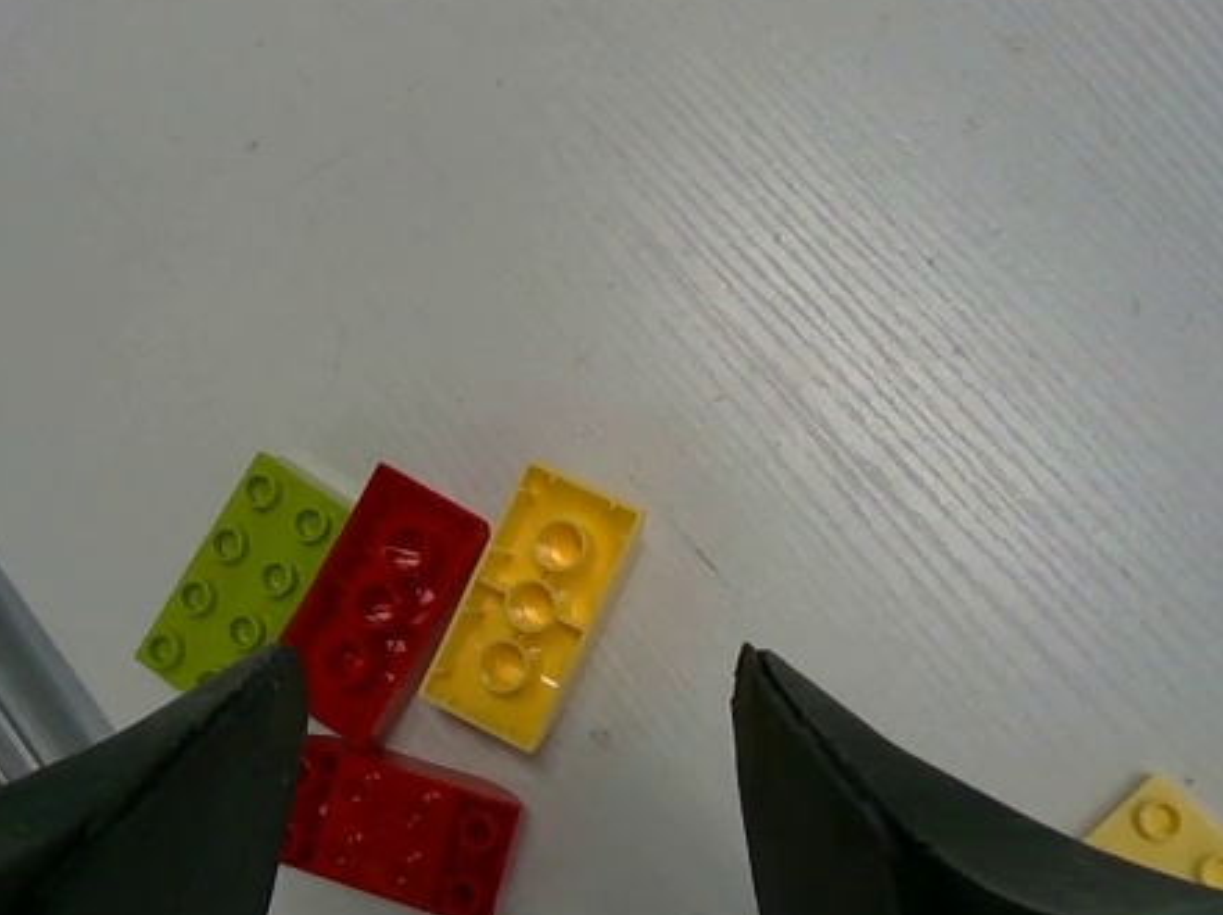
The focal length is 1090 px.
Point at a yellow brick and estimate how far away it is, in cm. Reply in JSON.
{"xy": [503, 672], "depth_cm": 26.4}
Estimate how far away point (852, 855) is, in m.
0.090
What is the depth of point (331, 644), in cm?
27.0
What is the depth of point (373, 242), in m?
0.297
